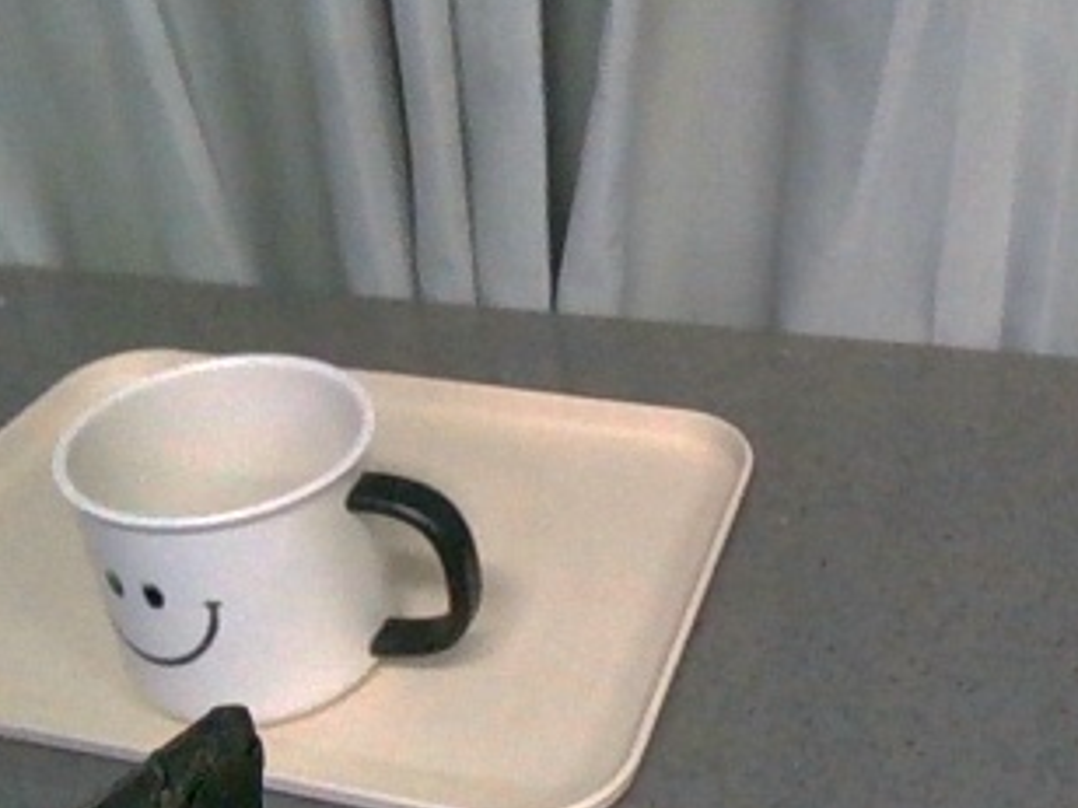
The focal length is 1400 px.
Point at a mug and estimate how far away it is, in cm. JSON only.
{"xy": [215, 627], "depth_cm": 41.4}
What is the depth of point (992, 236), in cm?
61.4
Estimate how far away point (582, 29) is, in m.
0.619
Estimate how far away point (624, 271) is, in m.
0.687
